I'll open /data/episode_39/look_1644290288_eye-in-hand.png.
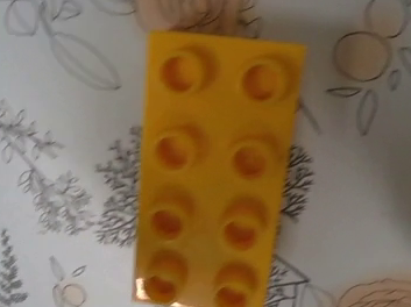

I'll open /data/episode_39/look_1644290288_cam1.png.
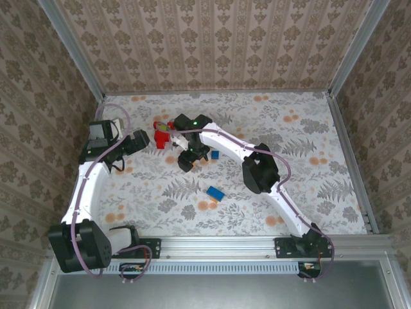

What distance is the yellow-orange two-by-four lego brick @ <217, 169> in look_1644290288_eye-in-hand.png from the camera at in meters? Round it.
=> Approximately 0.10 meters
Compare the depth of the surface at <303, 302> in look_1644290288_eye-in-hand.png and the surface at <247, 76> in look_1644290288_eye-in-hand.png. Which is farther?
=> The surface at <303, 302> in look_1644290288_eye-in-hand.png
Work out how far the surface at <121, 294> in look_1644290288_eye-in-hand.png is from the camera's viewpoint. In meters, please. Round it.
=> Approximately 0.13 meters
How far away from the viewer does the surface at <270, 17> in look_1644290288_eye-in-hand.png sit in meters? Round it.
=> Approximately 0.11 meters
